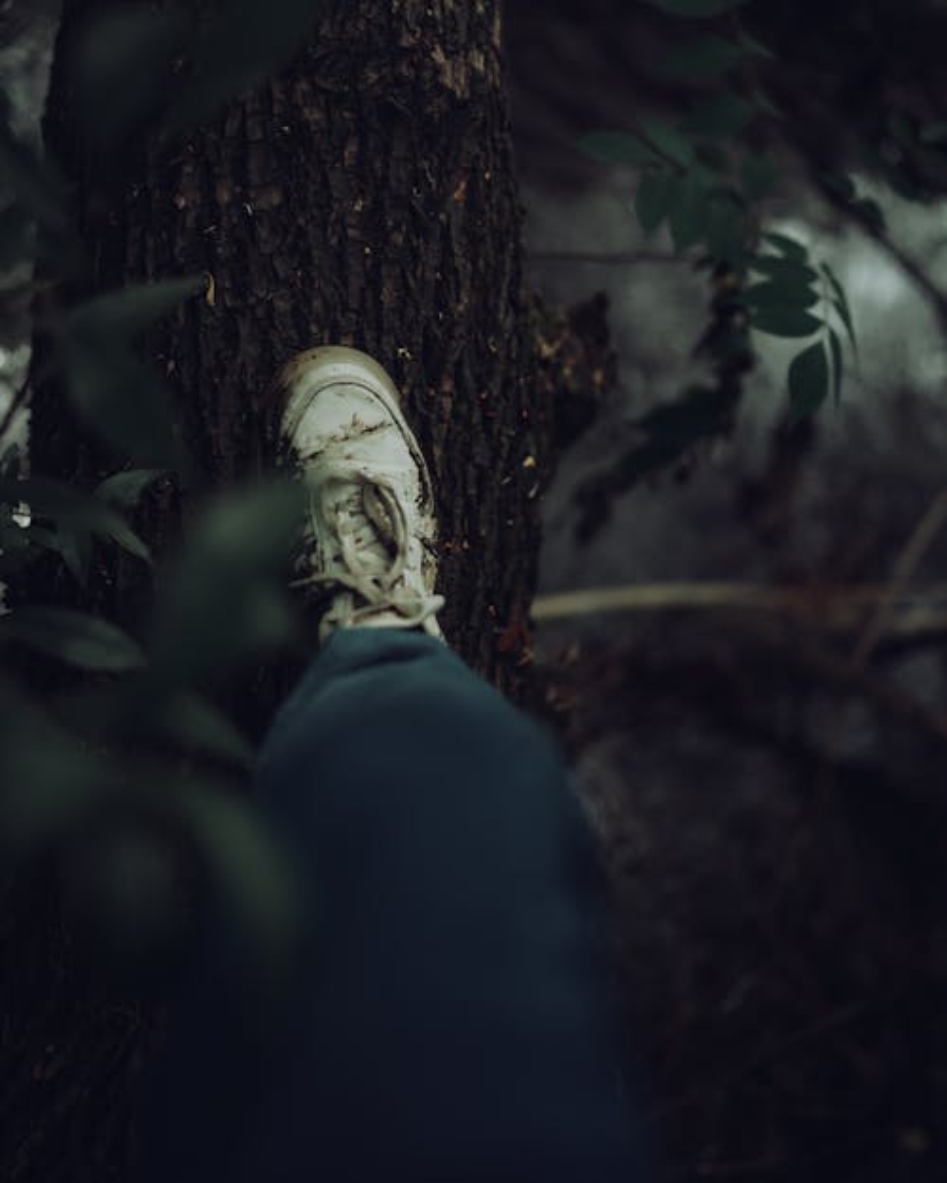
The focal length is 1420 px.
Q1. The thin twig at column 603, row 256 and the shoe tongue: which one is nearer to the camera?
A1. shoe tongue

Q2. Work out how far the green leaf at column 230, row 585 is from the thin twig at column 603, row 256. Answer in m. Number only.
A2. 0.697

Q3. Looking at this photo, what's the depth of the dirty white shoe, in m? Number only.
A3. 0.863

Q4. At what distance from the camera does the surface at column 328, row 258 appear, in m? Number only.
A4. 0.850

